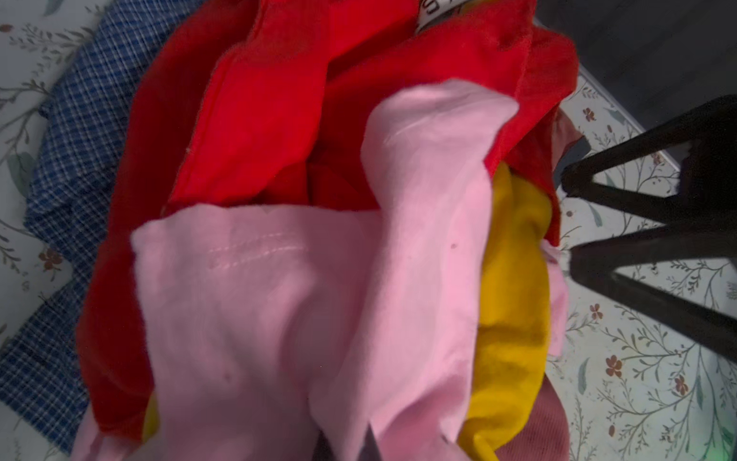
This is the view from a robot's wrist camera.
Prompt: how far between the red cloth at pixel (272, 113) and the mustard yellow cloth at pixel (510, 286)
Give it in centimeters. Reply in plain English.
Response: The distance of the red cloth at pixel (272, 113) from the mustard yellow cloth at pixel (510, 286) is about 14.9 cm.

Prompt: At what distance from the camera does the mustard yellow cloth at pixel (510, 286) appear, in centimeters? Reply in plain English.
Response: The distance between the lens and the mustard yellow cloth at pixel (510, 286) is 18.5 cm.

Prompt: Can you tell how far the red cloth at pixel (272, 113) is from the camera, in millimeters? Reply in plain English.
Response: The range from the camera to the red cloth at pixel (272, 113) is 128 mm.

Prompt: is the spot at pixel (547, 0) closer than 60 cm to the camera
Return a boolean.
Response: true

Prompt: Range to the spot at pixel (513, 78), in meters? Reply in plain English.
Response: Measured from the camera, the spot at pixel (513, 78) is 0.156 m away.

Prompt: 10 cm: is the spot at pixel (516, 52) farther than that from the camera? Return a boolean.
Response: true

